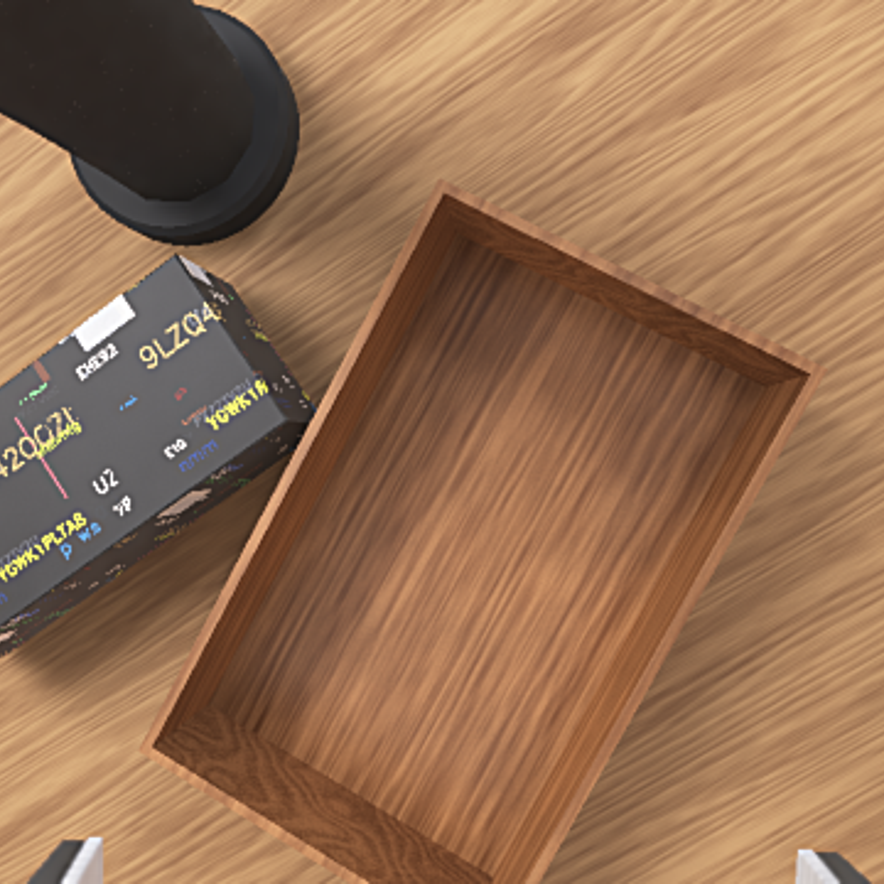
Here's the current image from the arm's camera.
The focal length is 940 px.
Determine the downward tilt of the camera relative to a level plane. 85°
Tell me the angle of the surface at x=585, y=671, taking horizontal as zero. 1°
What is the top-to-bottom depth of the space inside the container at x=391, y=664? 56 millimeters
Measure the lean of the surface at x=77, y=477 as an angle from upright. 90°
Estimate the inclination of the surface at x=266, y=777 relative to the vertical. 0°
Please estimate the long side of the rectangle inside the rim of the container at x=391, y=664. 207 millimeters
